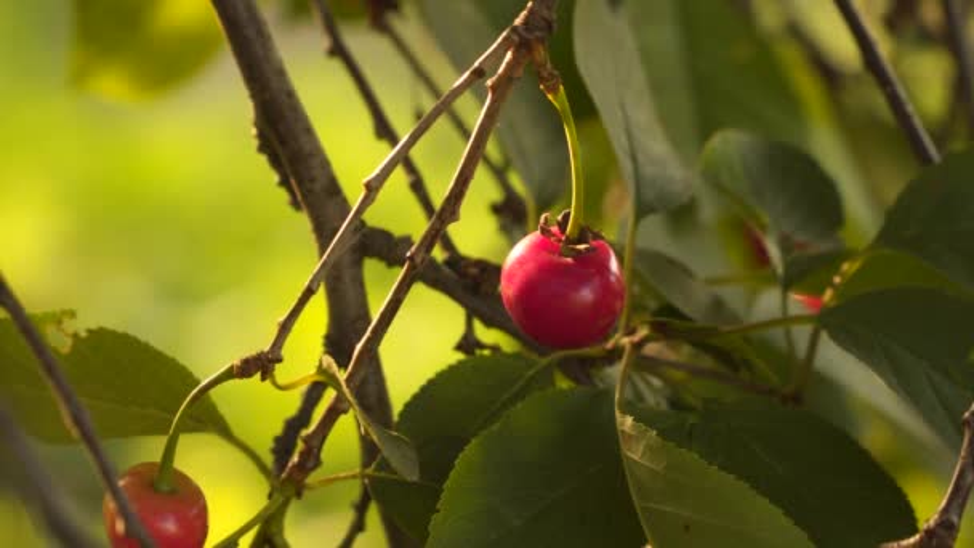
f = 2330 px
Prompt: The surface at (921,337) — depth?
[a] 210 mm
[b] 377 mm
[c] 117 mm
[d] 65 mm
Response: b

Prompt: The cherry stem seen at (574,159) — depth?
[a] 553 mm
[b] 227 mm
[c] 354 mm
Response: c

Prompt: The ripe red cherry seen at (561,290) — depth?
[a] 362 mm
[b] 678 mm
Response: a

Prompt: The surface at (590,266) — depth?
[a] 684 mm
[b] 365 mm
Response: b

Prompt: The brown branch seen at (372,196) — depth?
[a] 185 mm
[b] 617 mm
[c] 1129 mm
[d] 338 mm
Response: d

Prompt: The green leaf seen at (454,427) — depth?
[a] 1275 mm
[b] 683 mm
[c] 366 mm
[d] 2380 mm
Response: c

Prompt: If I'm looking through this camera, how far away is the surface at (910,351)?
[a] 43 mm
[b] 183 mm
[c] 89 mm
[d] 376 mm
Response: d

